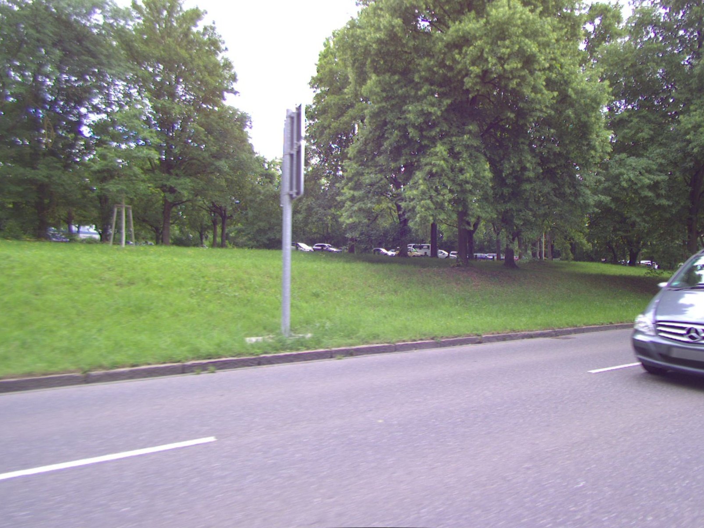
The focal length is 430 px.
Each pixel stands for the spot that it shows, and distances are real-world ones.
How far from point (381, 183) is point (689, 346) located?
11740 millimetres

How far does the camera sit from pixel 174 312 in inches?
381

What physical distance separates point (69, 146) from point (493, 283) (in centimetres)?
3314

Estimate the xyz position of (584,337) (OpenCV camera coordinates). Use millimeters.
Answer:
(5318, 1621, 9528)

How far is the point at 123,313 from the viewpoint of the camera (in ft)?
30.2

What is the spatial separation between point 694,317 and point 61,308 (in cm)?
1109

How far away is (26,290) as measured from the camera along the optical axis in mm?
9515

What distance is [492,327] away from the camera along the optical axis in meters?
10.1

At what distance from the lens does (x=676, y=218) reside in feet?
62.1

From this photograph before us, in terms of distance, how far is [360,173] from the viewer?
57.0 feet

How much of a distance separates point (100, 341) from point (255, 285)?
5.12 meters

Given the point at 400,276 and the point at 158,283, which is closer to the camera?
the point at 158,283

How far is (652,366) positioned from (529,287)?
1059 centimetres

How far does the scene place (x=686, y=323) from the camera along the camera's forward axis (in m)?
6.03

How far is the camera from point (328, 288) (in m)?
13.0

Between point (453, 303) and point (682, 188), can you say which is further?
point (682, 188)

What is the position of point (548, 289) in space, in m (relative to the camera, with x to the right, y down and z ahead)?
(7.84, 0.99, 16.73)

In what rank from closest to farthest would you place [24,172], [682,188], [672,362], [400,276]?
[672,362]
[400,276]
[682,188]
[24,172]

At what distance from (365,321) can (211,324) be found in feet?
10.7

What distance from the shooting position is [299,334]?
8.31m

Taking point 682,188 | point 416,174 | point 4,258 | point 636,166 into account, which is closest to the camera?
point 4,258

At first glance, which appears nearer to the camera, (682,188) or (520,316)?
(520,316)

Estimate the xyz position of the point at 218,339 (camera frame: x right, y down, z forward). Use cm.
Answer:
(-232, 129, 780)
